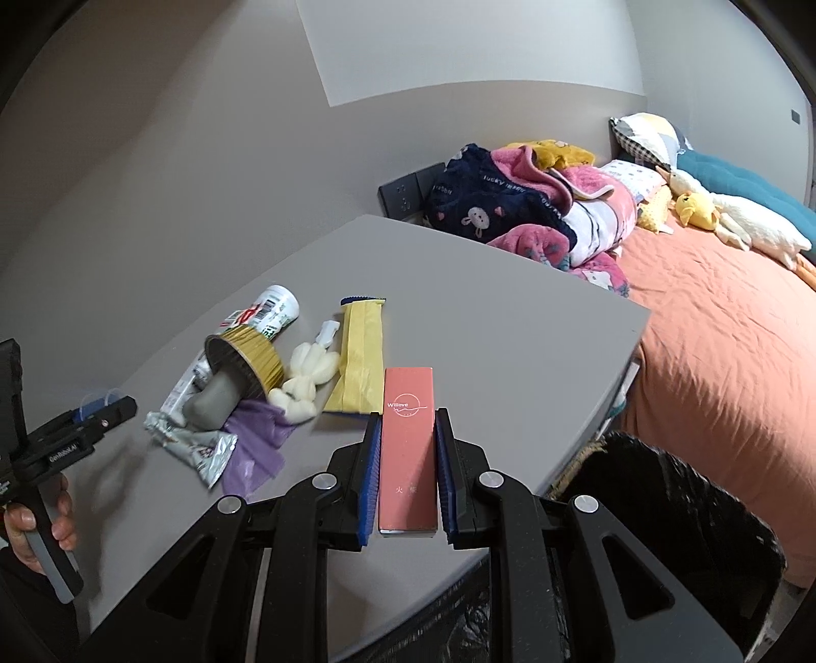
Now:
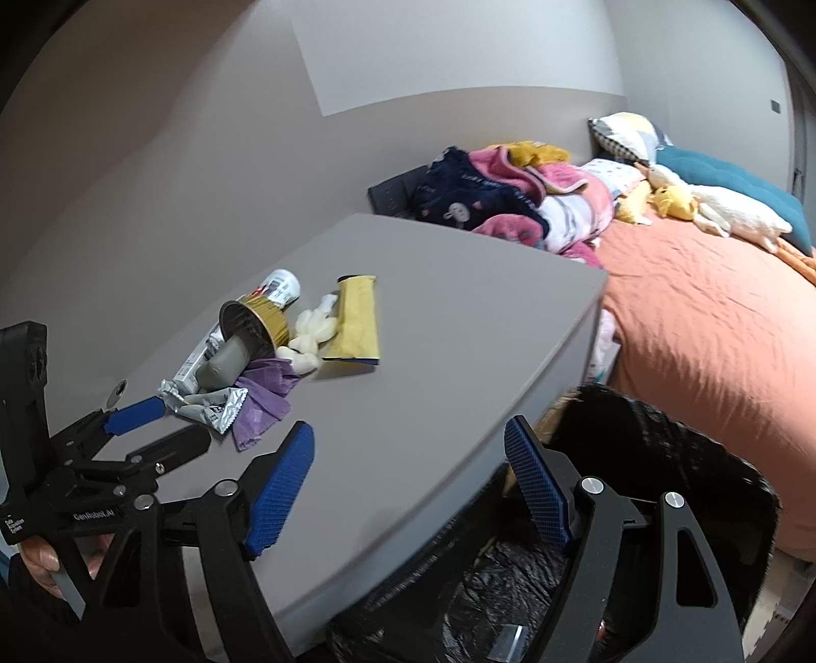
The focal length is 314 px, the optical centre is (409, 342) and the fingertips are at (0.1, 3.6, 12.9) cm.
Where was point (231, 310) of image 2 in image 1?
[216, 344]
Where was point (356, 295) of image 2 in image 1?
[361, 328]
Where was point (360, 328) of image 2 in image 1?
[365, 375]
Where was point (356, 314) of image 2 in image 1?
[361, 355]
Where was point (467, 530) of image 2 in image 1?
[475, 588]
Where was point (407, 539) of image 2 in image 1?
[414, 612]
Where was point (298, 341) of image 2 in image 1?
[293, 384]
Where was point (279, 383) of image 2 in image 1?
[272, 434]
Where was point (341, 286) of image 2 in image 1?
[344, 312]
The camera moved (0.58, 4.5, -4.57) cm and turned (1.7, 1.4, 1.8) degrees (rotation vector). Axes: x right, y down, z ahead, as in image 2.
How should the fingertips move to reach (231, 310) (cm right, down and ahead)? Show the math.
In image 1: (216, 344)
Lens distortion: too large to triangulate
Depth by eye: about 27.2 cm
Right of the camera: about -17.6 cm
Down from the camera: about -3.1 cm
Offset = (right, down, depth) - fingertips = (-17.6, -3.1, 27.2) - (0.1, 3.6, 12.9) = (-17.7, -6.7, 14.3) cm
Between the fingers? no
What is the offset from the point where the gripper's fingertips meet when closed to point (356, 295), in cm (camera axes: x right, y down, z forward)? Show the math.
In image 1: (361, 328)
Lens distortion: small
Without the rotation = (361, 328) rotated by (-1.7, -1.4, -1.8) degrees = (353, 339)
Disparity in y = 339 - 295 = 44 px
Pixels from centre = 339 - 342 = -3 px
Depth = (focal length * move down - pixels from centre * move ahead) / disparity = (314 * 4.5 - (-3) * (-4.57)) / 44 = (1413 - 13.71) / 44 = 1399.29 / 44 = 31.8 cm
Right of the camera: about -5.5 cm
Down from the camera: about -4.9 cm
Offset = (right, down, depth) - fingertips = (-5.5, -4.9, 31.8) - (0.1, 3.6, 12.9) = (-5.6, -8.5, 18.9) cm
Between the fingers? no
